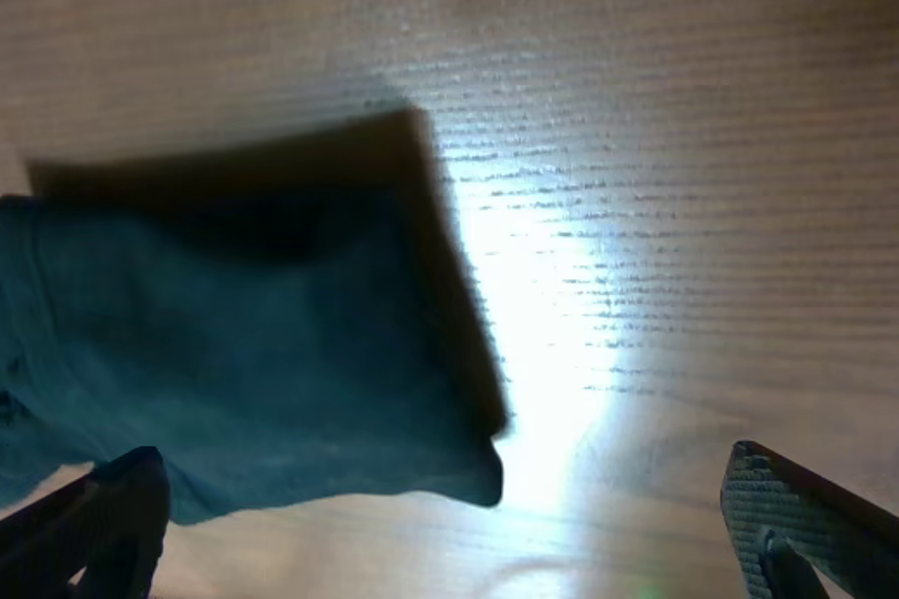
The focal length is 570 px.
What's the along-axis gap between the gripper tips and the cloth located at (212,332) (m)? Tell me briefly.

Around 0.071m forward.

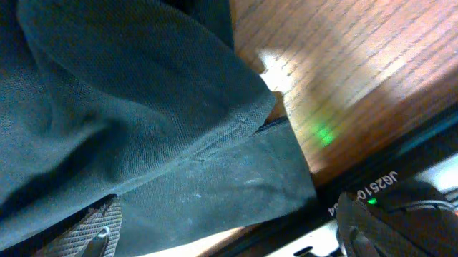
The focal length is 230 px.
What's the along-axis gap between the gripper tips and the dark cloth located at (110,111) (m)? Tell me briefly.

Around 0.024m forward.

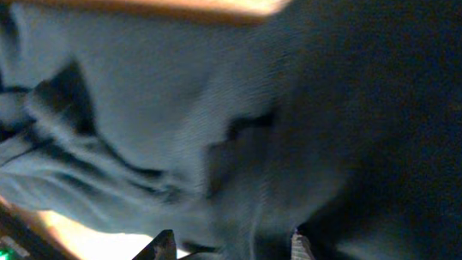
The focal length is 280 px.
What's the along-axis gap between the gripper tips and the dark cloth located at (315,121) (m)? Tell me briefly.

Around 0.012m forward.

